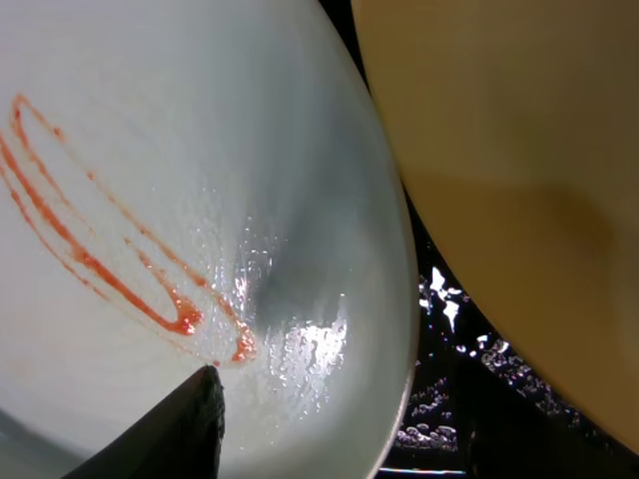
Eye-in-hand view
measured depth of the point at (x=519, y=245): 75 mm
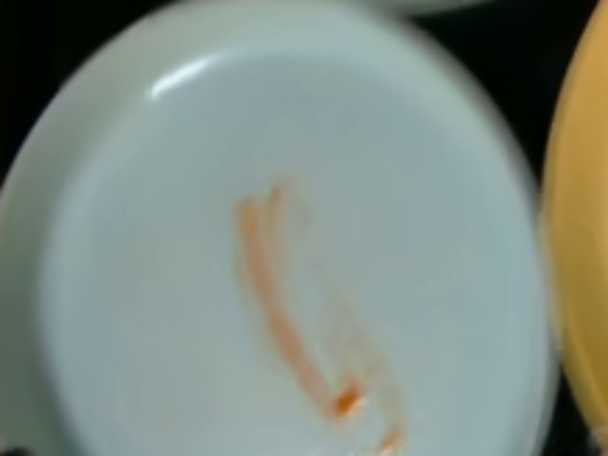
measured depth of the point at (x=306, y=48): 264 mm
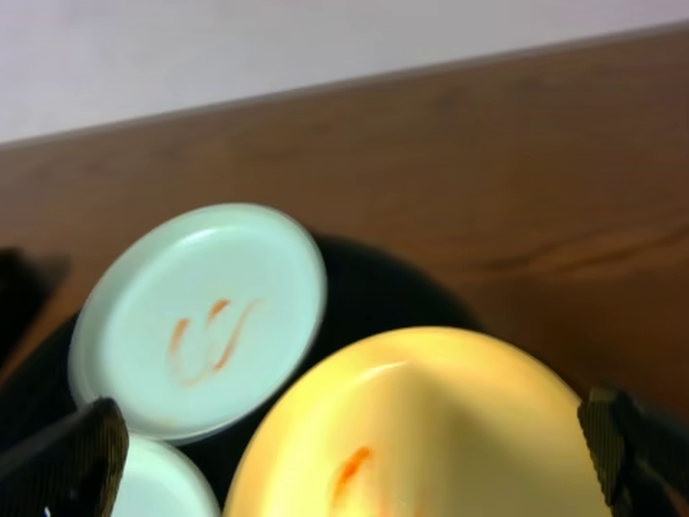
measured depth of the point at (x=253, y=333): 325 mm
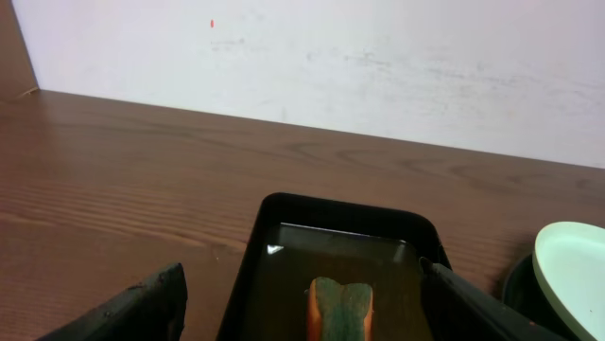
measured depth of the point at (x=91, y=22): 527 mm
